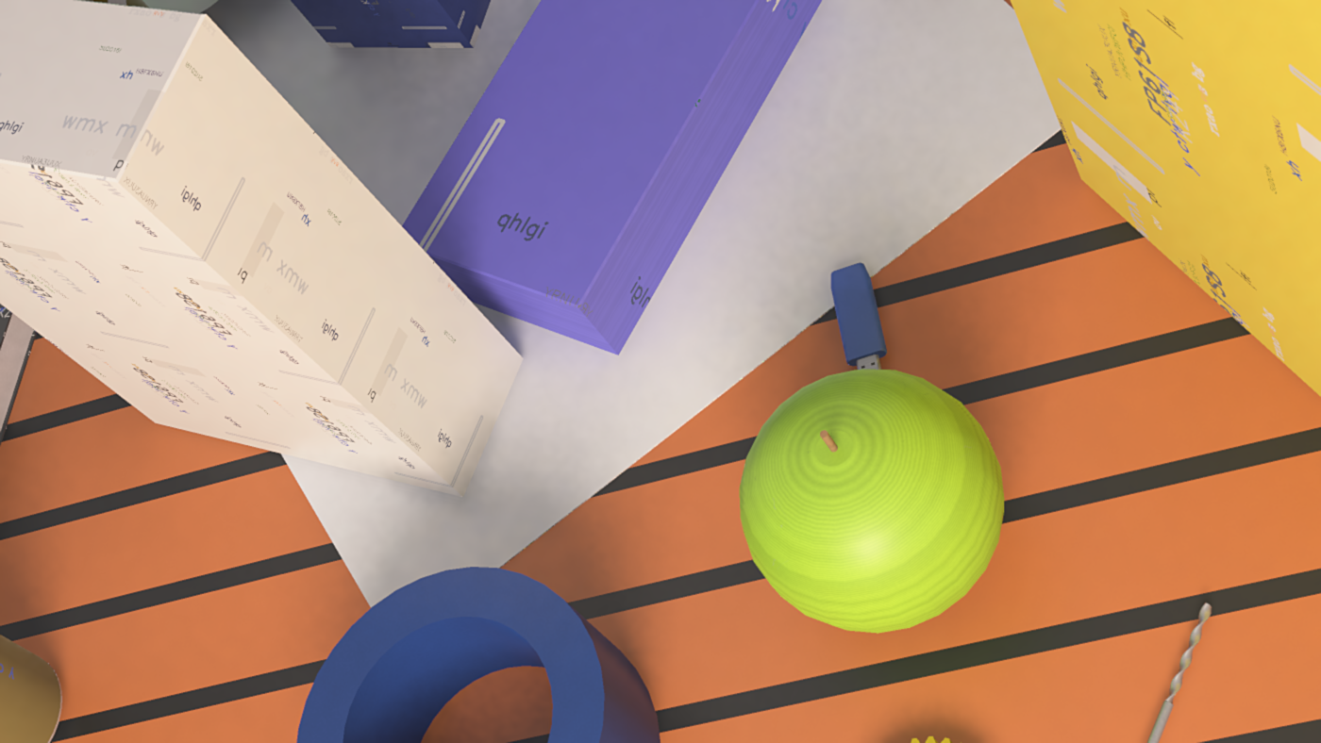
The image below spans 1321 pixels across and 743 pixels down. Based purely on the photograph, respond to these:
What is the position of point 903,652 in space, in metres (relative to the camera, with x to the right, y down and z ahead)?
(0.079, 0.092, 0.688)

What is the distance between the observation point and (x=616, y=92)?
0.80 metres

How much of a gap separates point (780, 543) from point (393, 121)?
0.32 m

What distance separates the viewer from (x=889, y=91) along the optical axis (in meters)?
0.80

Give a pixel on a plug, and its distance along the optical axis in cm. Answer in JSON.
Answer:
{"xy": [858, 317], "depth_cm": 74.8}

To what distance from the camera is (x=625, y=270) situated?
772 millimetres

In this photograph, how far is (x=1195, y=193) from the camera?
0.63m

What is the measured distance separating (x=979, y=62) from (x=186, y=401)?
1.068ft

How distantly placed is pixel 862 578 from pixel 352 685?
18.2 centimetres

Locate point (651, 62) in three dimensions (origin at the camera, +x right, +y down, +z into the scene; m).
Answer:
(-0.003, -0.116, 0.796)

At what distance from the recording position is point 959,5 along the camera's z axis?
802 mm

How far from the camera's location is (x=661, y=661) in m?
0.72

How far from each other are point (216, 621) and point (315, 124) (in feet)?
0.74

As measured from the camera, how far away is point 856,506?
0.64m

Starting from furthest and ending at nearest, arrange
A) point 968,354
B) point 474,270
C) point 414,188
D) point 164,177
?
1. point 414,188
2. point 474,270
3. point 968,354
4. point 164,177

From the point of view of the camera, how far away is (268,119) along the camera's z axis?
0.65m

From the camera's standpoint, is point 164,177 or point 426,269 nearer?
point 164,177

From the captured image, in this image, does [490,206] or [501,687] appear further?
[490,206]
